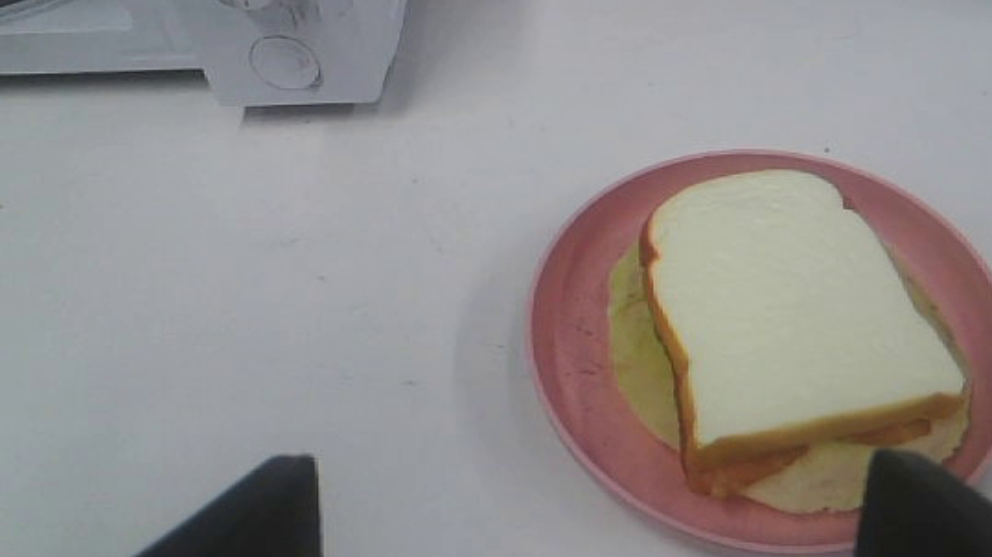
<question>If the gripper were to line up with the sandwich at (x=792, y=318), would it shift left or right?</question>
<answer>Right.</answer>
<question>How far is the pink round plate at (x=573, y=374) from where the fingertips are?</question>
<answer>29.3 cm.</answer>
